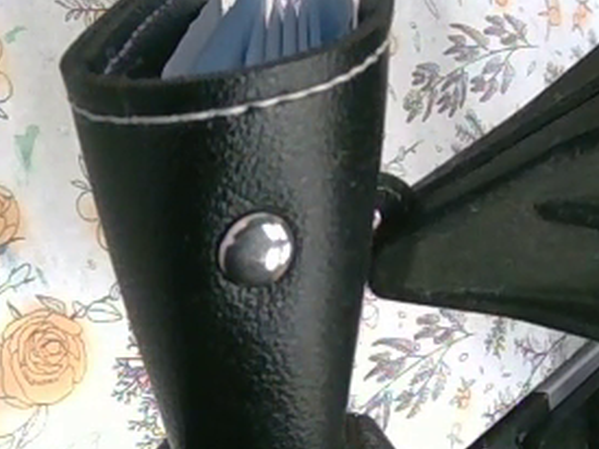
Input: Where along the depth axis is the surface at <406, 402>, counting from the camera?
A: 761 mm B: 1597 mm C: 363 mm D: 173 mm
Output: C
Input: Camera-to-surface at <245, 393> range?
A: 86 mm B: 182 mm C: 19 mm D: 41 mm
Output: A
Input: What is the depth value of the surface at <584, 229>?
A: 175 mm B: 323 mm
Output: A
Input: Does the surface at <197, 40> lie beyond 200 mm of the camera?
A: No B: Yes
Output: A
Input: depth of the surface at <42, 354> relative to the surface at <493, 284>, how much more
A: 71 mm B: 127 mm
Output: A
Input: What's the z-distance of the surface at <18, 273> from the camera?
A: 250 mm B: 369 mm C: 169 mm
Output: A
